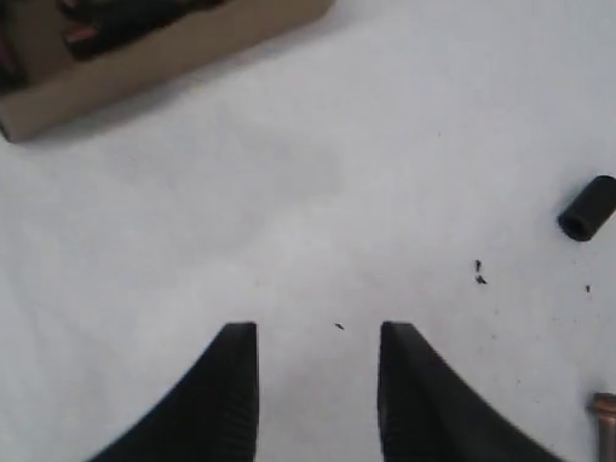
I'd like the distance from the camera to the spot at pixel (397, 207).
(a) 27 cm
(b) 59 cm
(a)
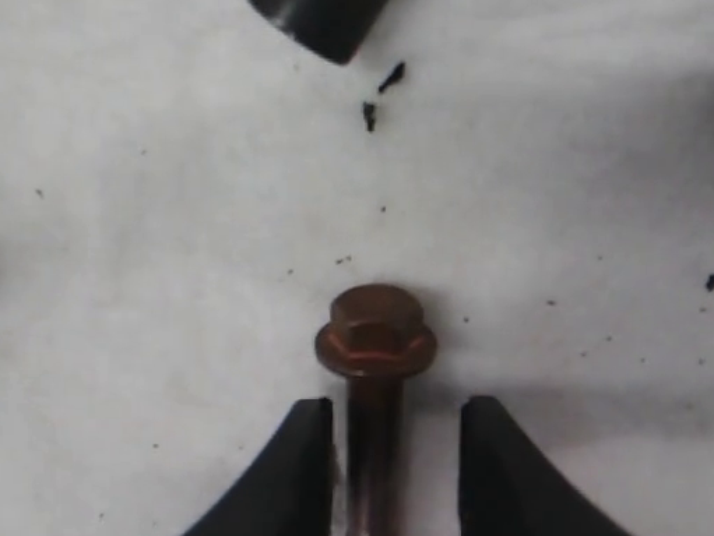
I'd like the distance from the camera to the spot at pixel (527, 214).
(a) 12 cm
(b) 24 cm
(a)
